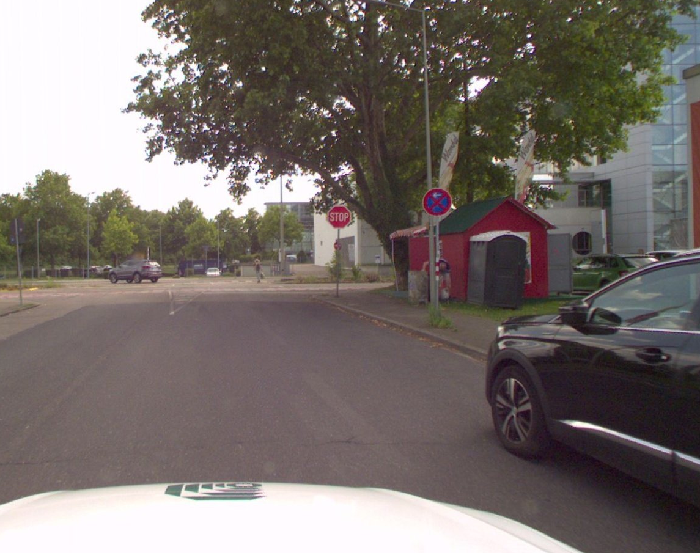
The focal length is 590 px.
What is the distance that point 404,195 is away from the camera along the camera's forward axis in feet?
83.3

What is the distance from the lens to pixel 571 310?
14.8ft

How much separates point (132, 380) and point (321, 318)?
901 cm

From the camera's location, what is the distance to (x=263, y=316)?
15.6 meters

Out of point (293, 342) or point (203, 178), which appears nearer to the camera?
point (293, 342)

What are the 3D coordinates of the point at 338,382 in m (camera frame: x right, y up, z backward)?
(-0.21, -1.29, -7.50)

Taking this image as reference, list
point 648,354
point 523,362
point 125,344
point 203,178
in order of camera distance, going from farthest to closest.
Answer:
point 203,178
point 125,344
point 523,362
point 648,354

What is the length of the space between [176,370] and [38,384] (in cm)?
183

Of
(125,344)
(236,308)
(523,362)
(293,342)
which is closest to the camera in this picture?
(523,362)

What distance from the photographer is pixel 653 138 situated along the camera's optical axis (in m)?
61.8

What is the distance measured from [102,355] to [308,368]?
11.0 feet

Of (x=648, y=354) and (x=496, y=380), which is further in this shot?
(x=496, y=380)

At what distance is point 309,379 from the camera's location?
7633 millimetres

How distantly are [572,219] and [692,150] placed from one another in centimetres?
5016

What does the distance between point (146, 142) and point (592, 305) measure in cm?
2457

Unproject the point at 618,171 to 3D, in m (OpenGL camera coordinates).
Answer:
(24.90, 10.22, -65.65)

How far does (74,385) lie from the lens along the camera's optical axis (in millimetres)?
6702

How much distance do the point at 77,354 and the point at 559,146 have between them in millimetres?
21179

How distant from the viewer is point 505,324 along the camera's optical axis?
17.8ft

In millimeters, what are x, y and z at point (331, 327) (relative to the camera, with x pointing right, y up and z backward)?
(-537, -1114, -13392)

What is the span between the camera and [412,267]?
21135mm

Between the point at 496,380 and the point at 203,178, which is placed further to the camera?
the point at 203,178

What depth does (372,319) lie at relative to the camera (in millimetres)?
15766
